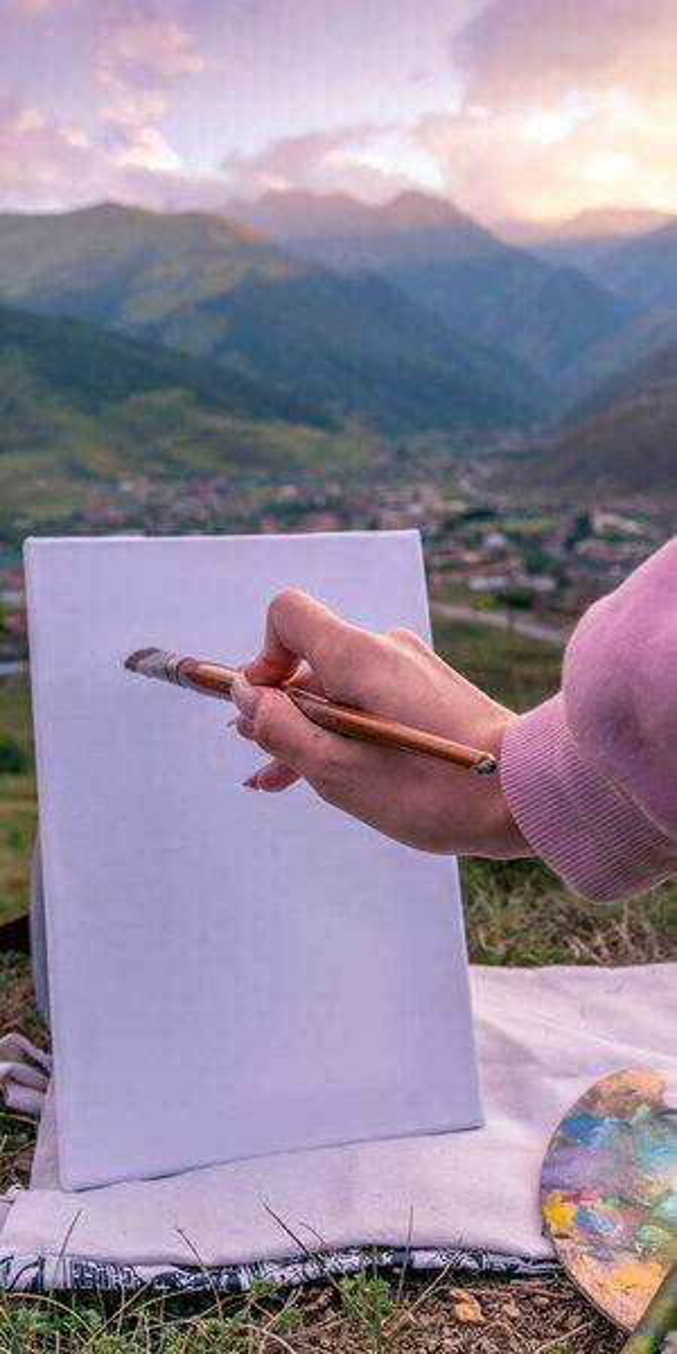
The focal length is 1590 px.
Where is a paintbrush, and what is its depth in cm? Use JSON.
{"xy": [310, 707], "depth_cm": 81.9}
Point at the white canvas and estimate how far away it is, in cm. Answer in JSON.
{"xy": [226, 876], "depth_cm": 99.3}
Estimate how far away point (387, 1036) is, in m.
1.008
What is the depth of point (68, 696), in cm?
97.7
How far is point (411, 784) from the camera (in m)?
0.789
